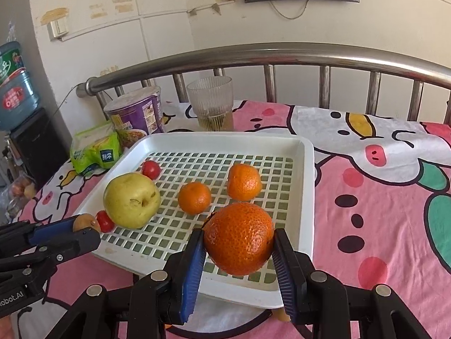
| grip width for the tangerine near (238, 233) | 4 centimetres |
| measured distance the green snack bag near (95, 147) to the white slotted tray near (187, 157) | 19 centimetres |
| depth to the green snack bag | 37 centimetres |
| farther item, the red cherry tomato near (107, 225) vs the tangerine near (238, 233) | The red cherry tomato |
